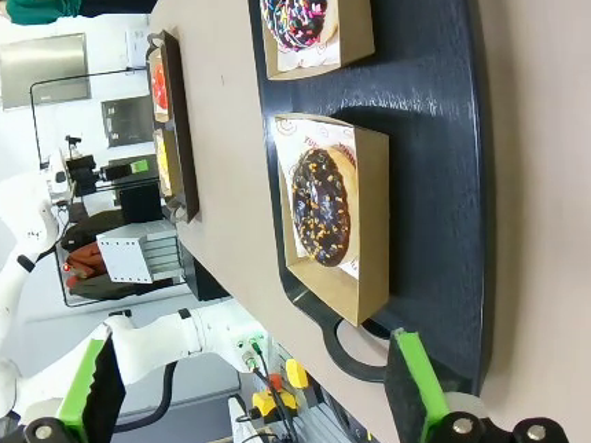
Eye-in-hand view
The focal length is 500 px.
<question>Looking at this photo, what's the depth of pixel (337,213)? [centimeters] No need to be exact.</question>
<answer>36 cm</answer>
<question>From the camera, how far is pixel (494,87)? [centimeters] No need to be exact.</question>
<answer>24 cm</answer>
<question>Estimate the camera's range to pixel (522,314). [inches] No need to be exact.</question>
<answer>10 in</answer>
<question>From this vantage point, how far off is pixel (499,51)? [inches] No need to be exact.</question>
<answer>9 in</answer>
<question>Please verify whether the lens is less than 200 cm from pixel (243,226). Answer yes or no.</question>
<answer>yes</answer>
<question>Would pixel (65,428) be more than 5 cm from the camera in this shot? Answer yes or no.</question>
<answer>yes</answer>
